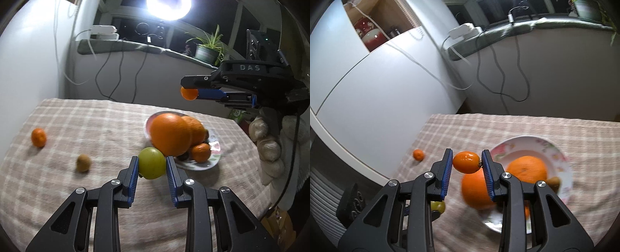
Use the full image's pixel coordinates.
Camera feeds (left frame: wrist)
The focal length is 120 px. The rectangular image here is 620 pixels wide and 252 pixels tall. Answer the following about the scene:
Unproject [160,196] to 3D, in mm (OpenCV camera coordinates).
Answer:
(11, 102, 159)

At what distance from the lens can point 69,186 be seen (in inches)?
5.13

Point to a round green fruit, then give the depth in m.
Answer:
(152,163), 0.114 m

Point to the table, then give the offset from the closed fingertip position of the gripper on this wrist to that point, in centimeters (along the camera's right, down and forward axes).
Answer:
(97, 120), offset (-13.2, -5.5, 13.0)

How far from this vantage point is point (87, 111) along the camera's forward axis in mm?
279

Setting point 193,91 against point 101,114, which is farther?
point 101,114

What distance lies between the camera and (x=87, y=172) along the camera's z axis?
0.162 metres

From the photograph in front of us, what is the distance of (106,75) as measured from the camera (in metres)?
0.503

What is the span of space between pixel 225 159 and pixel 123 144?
0.254 metres

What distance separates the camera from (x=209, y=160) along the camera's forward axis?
0.213m

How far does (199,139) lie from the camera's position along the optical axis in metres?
0.222

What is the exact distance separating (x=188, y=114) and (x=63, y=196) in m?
0.408

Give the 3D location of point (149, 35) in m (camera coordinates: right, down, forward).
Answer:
(-0.019, -0.524, 0.516)

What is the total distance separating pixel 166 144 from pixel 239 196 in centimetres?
20.4

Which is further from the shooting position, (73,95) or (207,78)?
(73,95)

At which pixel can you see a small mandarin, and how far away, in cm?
(200, 152), 19.8 cm

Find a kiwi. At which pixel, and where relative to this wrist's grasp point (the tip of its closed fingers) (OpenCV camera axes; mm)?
(84, 163), offset (-106, 18, 25)

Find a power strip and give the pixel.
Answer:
[102, 31]

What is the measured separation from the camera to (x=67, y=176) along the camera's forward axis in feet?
0.464

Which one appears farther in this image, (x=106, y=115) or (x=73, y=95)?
(x=73, y=95)

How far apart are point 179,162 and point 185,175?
11.1 cm

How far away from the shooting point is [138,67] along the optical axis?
1.713 feet

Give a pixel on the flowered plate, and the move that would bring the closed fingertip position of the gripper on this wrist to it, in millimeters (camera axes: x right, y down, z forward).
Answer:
(214, 161), offset (122, 29, 77)
